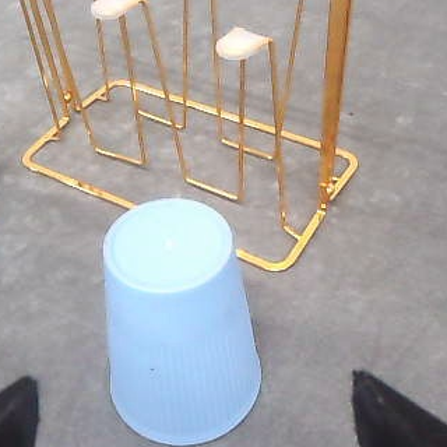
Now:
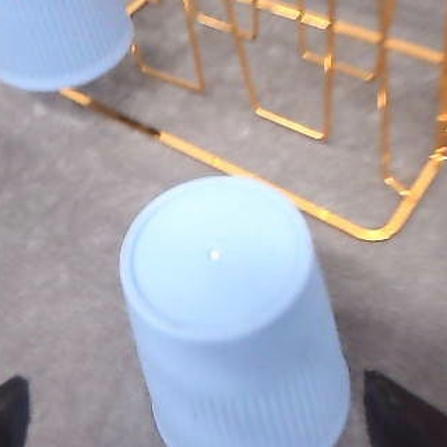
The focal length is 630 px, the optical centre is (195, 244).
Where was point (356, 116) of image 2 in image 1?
[262, 185]
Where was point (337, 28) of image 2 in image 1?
[246, 122]
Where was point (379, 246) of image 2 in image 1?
[280, 274]
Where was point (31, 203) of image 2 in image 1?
[4, 249]
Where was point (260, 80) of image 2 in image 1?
[189, 158]
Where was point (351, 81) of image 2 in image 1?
[257, 161]
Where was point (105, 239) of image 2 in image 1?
[68, 274]
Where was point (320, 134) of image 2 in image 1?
[235, 196]
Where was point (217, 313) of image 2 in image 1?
[170, 278]
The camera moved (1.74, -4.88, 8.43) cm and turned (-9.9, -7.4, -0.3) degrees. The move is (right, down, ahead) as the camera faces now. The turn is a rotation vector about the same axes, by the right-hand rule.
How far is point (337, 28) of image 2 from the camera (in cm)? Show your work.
Same point in image 1: (246, 122)
Lens distortion: small
With the camera's turn undone = (246, 122) rotated by (9.9, 7.4, 0.3) degrees = (335, 1)
Disparity in y = 1 − 28 = -27 px
Pixels from centre = 1 − 244 = -243 px
Depth = (focal length × move down − pixels from centre × move ahead) ÷ disparity = (630 × (-4.88) − (-243) × 8.43) ÷ (-27) = (-3074.4 − (-2048.49)) ÷ (-27) = -1025.91 ÷ (-27) = 38.0 cm
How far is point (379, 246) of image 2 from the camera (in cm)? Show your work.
Same point in image 1: (280, 274)
Lens distortion: small
With the camera's turn undone = (280, 274) rotated by (9.9, 7.4, 0.3) degrees = (366, 165)
Disparity in y = 165 − 246 = -81 px
Pixels from centre = 165 − 244 = -79 px
Depth = (focal length × move down − pixels from centre × move ahead) ÷ disparity = (630 × (-4.88) − (-79) × 8.43) ÷ (-81) = (-3074.4 − (-665.97)) ÷ (-81) = -2408.43 ÷ (-81) = 29.7 cm
